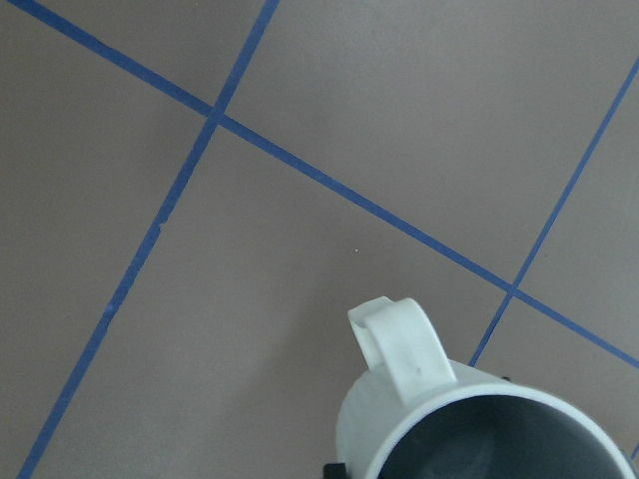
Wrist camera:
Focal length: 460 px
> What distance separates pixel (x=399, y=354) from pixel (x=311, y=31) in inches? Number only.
12.9
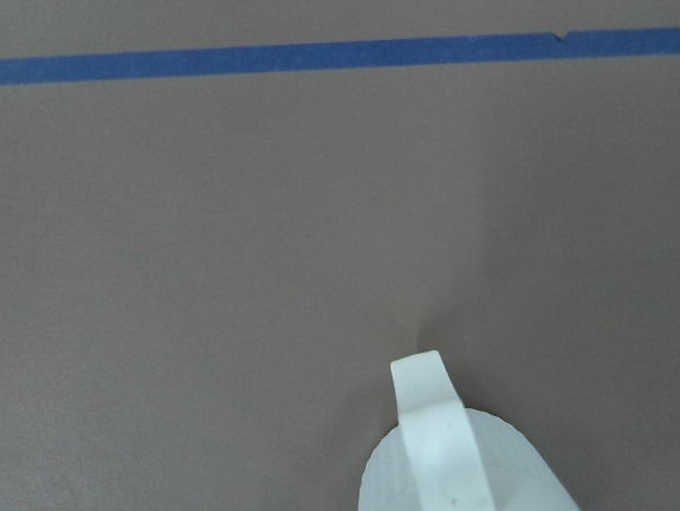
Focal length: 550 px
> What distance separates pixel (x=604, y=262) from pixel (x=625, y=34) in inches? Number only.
3.5
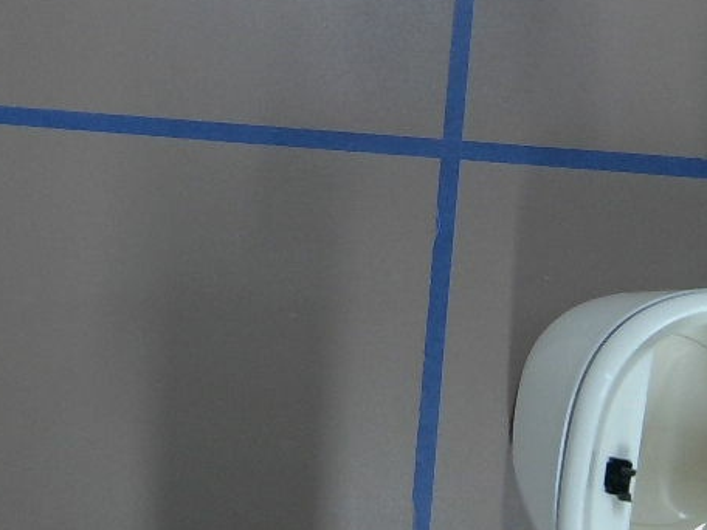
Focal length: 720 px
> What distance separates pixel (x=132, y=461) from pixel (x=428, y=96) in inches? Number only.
9.7
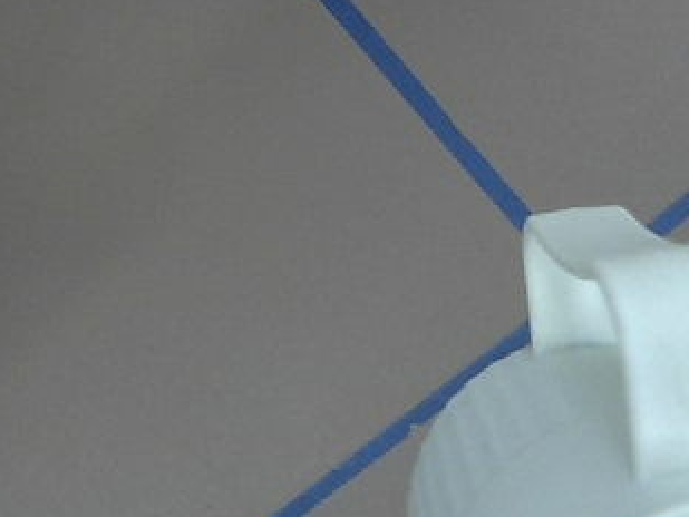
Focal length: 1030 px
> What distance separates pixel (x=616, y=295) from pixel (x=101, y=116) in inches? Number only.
13.7
